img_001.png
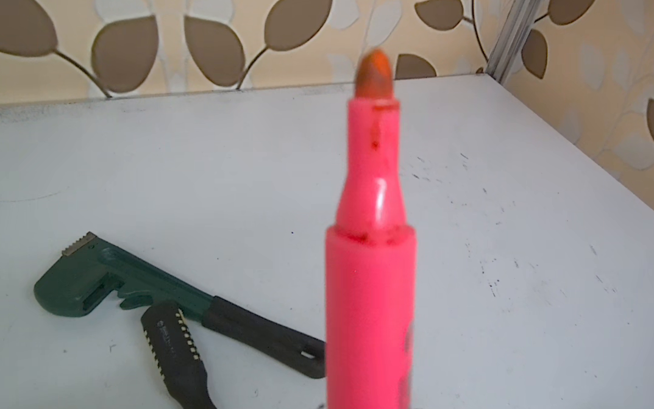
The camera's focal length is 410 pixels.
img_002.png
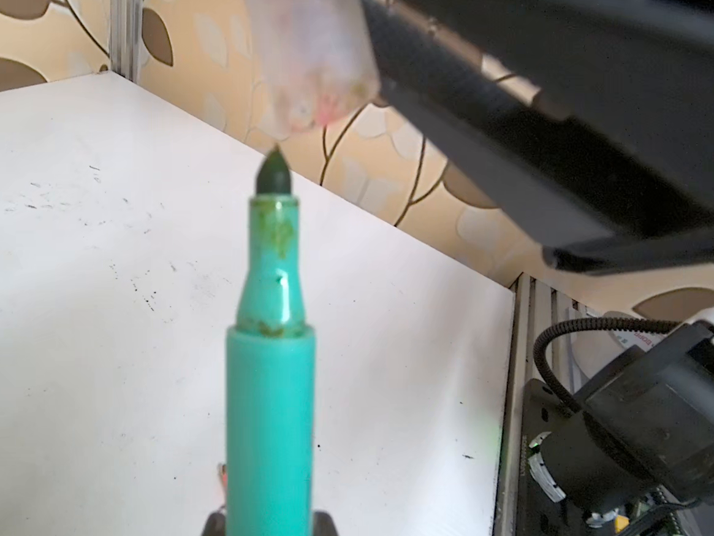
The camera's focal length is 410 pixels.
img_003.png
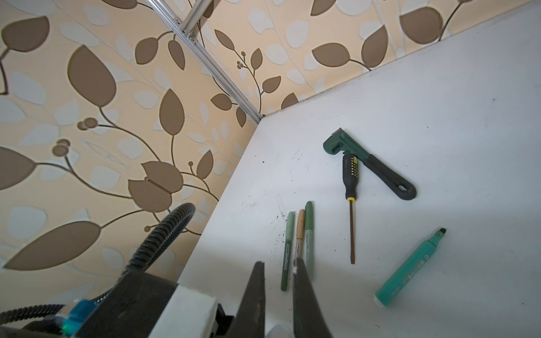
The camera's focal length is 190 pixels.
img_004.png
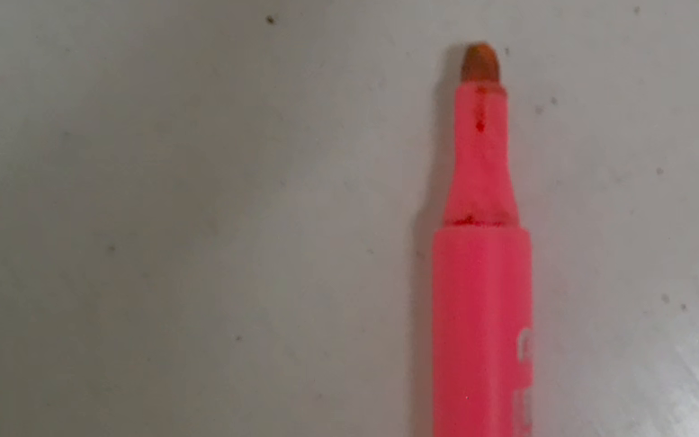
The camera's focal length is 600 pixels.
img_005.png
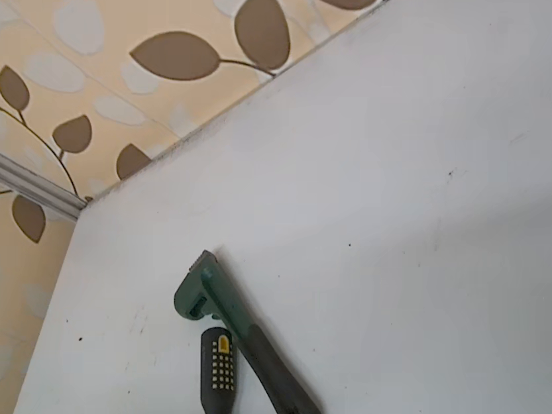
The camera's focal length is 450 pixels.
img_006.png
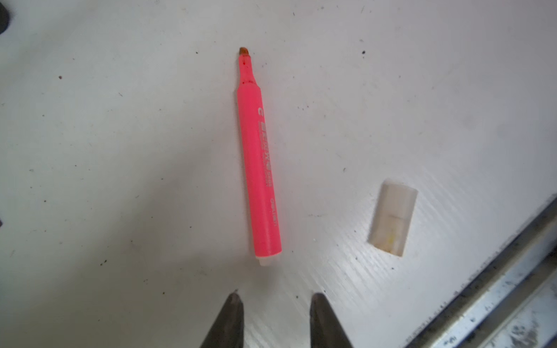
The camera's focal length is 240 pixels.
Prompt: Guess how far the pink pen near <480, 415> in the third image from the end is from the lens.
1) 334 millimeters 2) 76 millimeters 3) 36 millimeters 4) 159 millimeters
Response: 2)

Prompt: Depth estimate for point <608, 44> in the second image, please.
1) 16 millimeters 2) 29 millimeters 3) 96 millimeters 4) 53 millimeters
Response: 4)

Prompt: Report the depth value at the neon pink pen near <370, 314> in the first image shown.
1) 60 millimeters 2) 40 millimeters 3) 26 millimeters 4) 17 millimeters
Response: 1)

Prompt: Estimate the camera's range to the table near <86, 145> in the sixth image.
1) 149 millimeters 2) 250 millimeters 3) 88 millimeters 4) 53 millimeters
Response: 1)

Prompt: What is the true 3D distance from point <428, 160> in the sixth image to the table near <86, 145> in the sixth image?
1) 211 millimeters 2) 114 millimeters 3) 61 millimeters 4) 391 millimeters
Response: 1)

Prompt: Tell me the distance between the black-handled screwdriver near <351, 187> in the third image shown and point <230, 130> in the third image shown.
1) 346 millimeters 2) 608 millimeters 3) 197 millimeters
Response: 2)

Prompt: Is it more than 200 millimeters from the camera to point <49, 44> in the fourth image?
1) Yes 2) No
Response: 2)

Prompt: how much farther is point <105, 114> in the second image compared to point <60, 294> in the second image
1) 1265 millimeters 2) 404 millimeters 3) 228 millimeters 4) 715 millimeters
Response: 3)

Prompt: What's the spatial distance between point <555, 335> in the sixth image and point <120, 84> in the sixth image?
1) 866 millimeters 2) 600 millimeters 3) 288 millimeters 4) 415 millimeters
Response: 3)

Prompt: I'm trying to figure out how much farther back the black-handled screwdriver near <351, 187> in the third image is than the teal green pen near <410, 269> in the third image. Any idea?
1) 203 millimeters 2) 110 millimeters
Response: 2)

